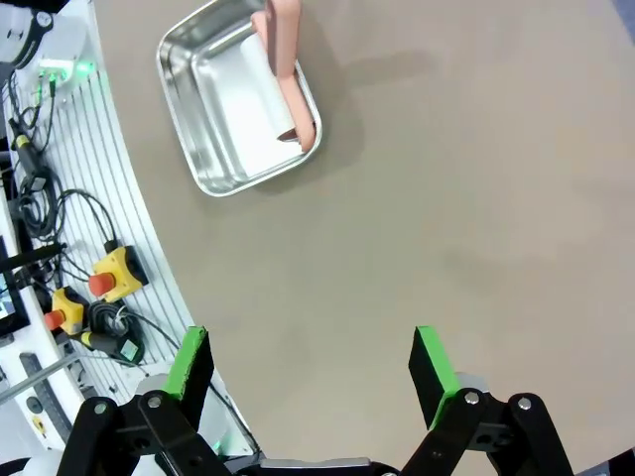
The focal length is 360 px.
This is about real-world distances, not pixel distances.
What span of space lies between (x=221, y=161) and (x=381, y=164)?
16.1 centimetres

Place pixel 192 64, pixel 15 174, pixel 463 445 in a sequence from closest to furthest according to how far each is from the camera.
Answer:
1. pixel 463 445
2. pixel 192 64
3. pixel 15 174

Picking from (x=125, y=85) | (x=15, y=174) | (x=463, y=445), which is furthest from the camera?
(x=15, y=174)

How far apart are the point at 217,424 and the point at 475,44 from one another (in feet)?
2.334

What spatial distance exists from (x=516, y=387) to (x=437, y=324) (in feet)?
0.411

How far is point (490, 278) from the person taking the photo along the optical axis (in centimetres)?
32.2

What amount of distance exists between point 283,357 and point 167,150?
27.4 cm

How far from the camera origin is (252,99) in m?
0.345

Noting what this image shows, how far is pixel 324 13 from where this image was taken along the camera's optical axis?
1.018 ft

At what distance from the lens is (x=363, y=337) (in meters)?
0.367

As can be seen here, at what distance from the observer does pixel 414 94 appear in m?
0.307

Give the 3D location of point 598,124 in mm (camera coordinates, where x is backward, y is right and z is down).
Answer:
(-262, 276, -118)

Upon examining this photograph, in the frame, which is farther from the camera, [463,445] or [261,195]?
[261,195]

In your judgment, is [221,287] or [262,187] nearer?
[262,187]

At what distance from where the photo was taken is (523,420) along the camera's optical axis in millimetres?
87

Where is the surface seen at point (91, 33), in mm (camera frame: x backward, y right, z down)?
(-534, -458, -428)

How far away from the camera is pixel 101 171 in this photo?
23.41 inches

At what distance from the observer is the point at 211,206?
1.247 feet

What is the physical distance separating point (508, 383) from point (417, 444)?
134 millimetres

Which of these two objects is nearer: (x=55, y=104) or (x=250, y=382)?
(x=250, y=382)

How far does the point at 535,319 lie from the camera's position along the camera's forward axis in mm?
317

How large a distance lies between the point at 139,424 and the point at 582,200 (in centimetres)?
37.9

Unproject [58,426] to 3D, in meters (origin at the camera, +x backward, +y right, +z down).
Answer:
(-0.773, -0.779, 0.547)
